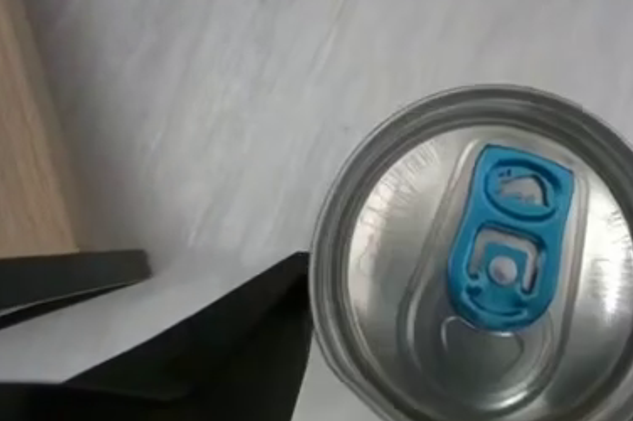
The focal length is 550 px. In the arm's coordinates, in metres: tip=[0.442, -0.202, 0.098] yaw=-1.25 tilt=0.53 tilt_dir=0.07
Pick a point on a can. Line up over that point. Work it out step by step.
Can: at (497, 285)
Going straight down, the gripper lands at: (449, 273)
Error right in the picture ≈ -0.002 m
Error up in the picture ≈ -0.002 m
Picture right, in the arm's axes = (cos(yaw), sin(yaw)) = (cos(-1.25), sin(-1.25)) = (0.315, -0.949)
Picture up, in the arm's axes = (-sin(yaw), cos(yaw)) = (0.949, 0.315)
Move = error right × picture right + error up × picture up = -0.002 × (0.315, -0.949) + (-0.002) × (0.949, 0.315) = (-0.003, 0.001) m
New position = tip + move = (0.442, -0.202) + (-0.003, 0.001) = (0.439, -0.201) m
Length of the move = √((-0.003)² + 0.001²) = 0.003 m
Lined up before the move (within 0.02 m)? 0.003 < 0.02, so yes
